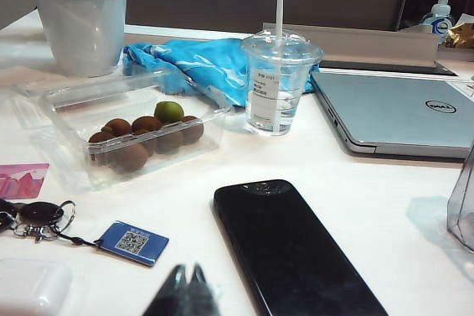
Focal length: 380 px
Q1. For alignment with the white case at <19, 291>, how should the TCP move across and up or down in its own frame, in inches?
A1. left by 4.6 / down by 4.8

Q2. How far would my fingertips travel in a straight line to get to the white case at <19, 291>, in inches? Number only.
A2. 7.5

